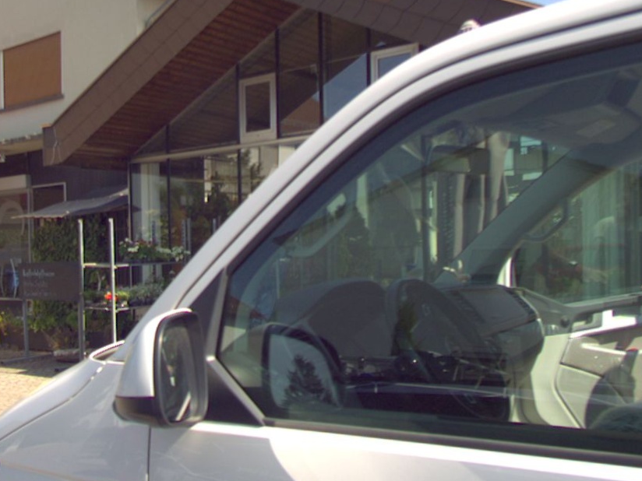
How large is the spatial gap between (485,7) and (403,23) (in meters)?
0.12

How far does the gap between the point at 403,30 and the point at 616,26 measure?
0.29m

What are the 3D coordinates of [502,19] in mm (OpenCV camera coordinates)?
(272, -337, 1328)

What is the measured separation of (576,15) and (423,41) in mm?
278

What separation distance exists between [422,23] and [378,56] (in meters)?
0.09

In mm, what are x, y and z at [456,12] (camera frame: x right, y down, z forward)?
(188, -326, 1227)

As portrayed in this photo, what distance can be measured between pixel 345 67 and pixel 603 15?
353 mm

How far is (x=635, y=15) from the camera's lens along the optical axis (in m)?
1.21

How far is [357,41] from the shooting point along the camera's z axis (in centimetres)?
126

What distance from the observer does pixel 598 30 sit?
49.3 inches

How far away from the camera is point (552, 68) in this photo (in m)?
1.31

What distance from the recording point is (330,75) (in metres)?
1.25

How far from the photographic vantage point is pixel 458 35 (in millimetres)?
1215

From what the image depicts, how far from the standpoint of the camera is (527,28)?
3.87 ft

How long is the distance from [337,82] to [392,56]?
0.28ft

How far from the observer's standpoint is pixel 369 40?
1.23 m

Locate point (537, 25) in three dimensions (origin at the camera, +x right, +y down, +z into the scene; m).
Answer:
(0.32, -0.33, 1.33)

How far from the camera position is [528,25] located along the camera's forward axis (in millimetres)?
1239
